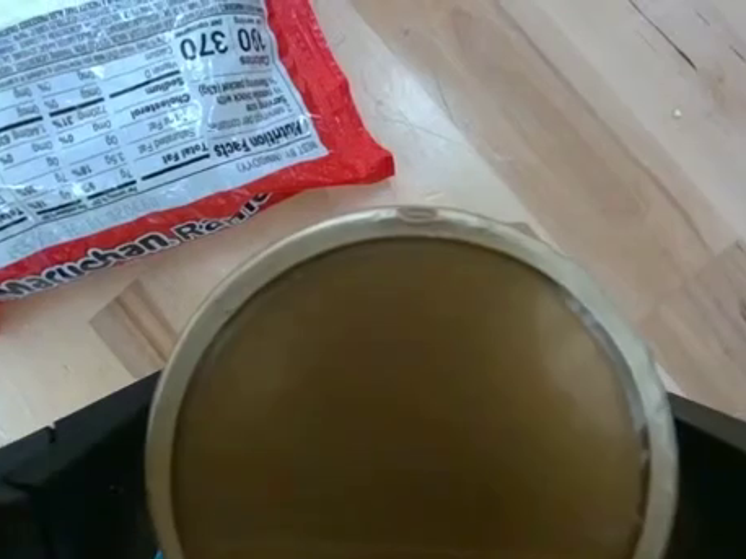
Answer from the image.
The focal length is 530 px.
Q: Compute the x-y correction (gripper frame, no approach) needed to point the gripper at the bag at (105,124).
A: Left by 7.0 centimetres, up by 5.0 centimetres.
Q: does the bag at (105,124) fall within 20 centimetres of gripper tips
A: Yes.
